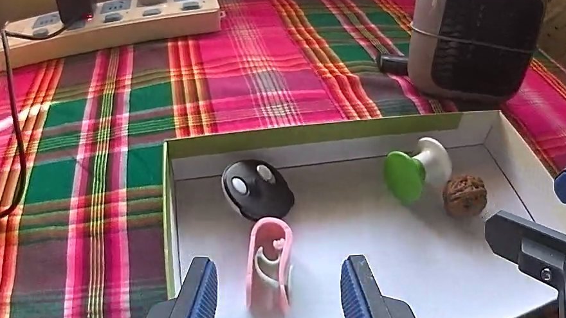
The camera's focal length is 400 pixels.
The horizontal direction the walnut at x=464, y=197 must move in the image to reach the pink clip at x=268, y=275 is left.
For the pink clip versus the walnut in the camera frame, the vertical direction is down.
